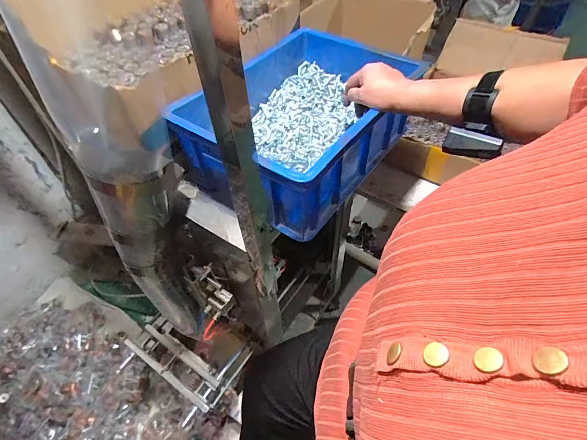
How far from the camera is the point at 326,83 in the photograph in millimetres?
742

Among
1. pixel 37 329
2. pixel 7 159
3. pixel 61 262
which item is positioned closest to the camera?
pixel 7 159

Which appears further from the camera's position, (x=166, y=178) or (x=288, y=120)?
(x=288, y=120)

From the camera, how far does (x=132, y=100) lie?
51.0 centimetres

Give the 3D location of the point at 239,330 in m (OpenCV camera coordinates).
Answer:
(-0.155, 0.315, 0.953)

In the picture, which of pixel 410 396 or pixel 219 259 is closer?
pixel 410 396

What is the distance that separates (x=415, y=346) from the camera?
173mm

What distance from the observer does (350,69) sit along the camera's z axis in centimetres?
74.8

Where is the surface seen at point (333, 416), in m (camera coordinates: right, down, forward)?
(0.034, 0.166, 0.283)

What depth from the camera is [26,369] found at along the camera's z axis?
45.62 inches

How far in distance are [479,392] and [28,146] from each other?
149.7 centimetres

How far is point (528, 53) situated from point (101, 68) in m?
1.180

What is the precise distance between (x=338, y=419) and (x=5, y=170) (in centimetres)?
140.5

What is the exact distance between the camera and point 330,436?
28.0cm

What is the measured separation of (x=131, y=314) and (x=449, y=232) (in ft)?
4.878

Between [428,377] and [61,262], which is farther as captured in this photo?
[61,262]

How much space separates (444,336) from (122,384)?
4.342 ft

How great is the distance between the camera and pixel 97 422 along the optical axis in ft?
3.603

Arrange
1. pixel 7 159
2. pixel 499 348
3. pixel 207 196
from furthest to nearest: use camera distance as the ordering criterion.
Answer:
1. pixel 7 159
2. pixel 207 196
3. pixel 499 348

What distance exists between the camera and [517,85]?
403mm

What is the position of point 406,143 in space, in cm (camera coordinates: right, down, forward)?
(28.9, -19.6, 85.4)

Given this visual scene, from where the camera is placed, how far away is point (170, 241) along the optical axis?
62.7cm

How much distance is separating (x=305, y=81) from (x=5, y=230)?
4.115ft
